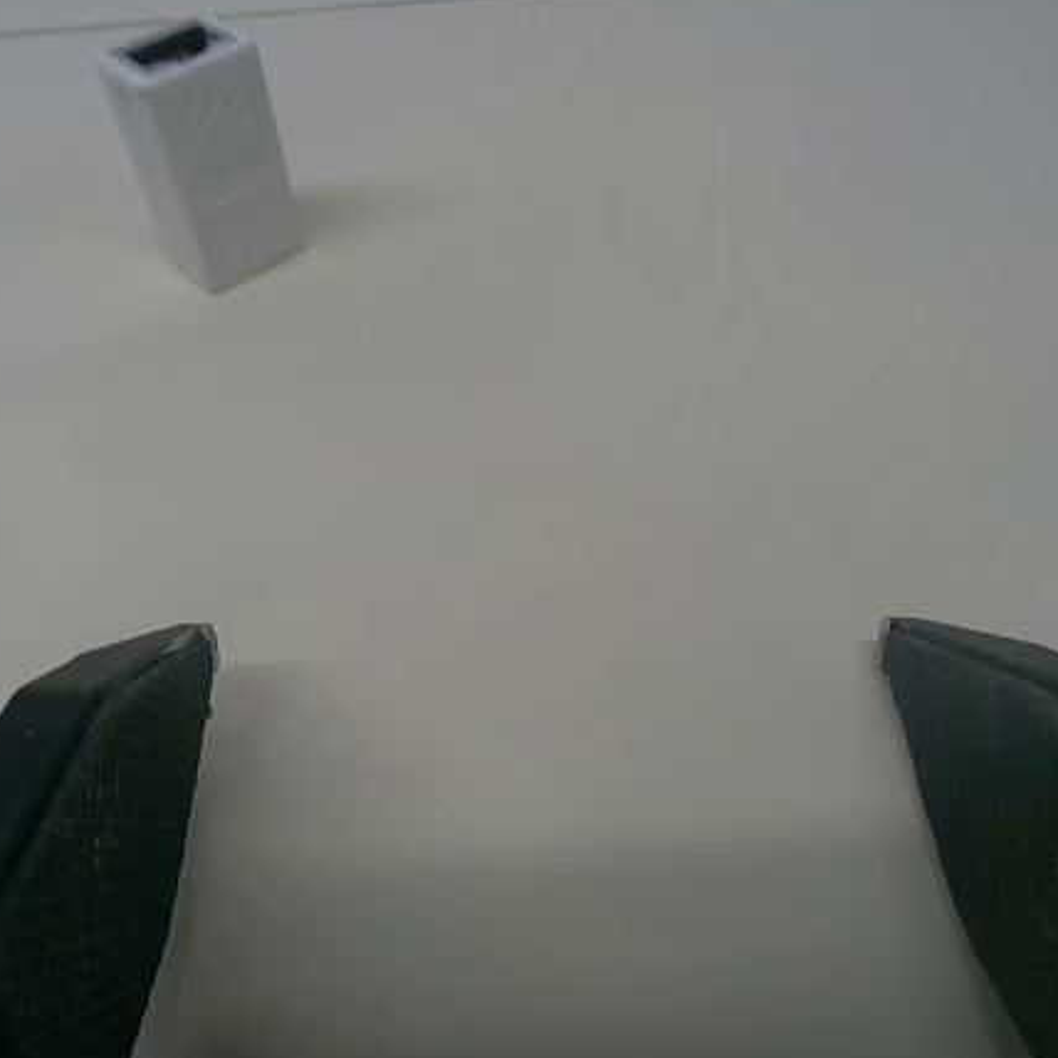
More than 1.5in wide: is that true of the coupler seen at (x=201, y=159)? no
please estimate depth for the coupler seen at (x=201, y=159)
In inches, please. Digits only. 5.5
